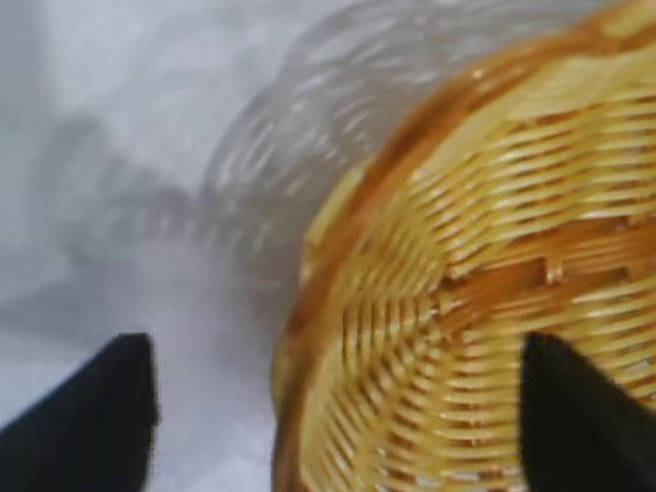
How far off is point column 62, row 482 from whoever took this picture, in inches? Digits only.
3.2
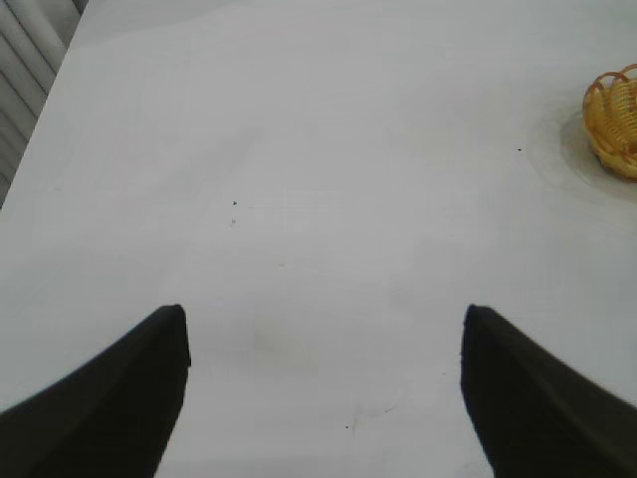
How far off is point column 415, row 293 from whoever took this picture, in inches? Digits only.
15.1
